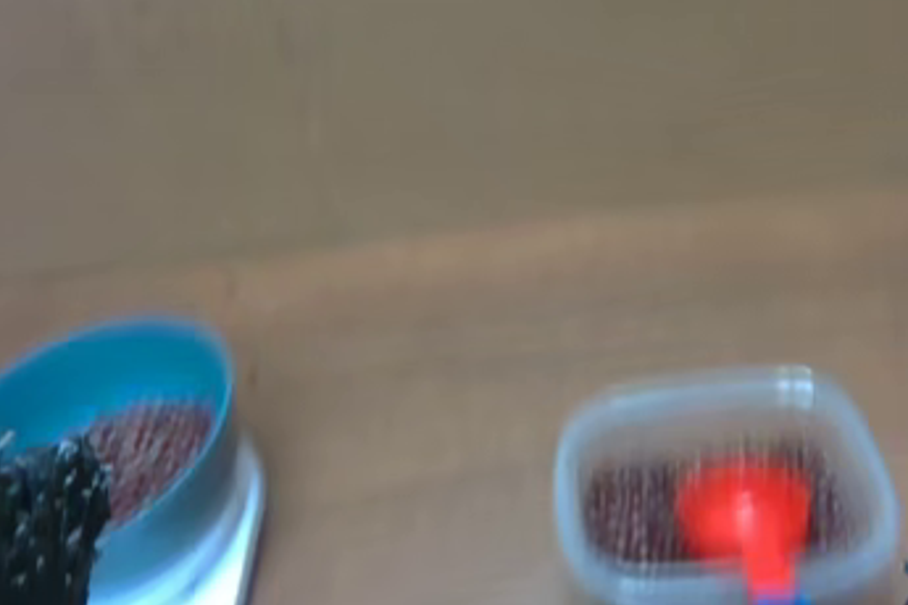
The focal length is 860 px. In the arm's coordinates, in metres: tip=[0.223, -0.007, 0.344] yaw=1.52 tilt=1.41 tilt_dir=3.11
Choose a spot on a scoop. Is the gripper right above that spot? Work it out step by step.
Scoop: pixel (746, 501)
Where the gripper would land: below the picture
Gap right in the picture ≈ 0.075 m
Gap up in the picture ≈ 0.206 m
Picture right, in the arm's axes = (cos(yaw), sin(yaw)) = (cos(1.52), sin(1.52)) = (0.051, 0.999)
Picture up, in the arm's axes = (-sin(yaw), cos(yaw)) = (-0.999, 0.051)
Move = gap right × picture right + gap up × picture up = 0.075 × (0.051, 0.999) + 0.206 × (-0.999, 0.051) = (-0.202, 0.085) m
New position = tip + move = (0.223, -0.007) + (-0.202, 0.085) = (0.021, 0.078) m
Distance to move = √((-0.202)² + 0.085²) = 0.219 m
Lined up (within 0.02 m)? 0.219 ≥ 0.02, so no
